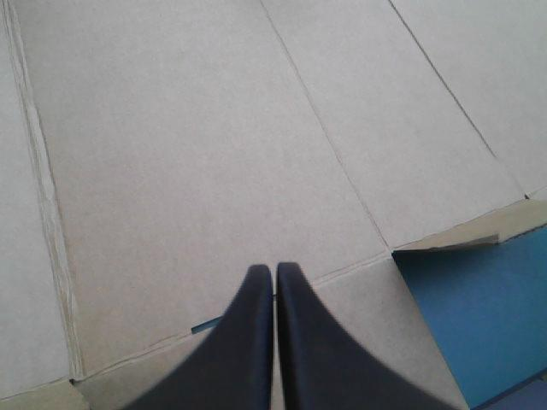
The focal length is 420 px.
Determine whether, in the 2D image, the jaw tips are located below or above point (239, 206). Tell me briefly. The jaw tips appear below point (239, 206) in the 2D image.
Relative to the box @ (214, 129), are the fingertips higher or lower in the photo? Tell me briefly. The fingertips are lower in the photo.
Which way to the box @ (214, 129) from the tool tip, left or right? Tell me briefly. In this image, the box @ (214, 129) sits on the gripper's left.
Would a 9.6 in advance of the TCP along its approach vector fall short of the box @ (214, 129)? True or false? false
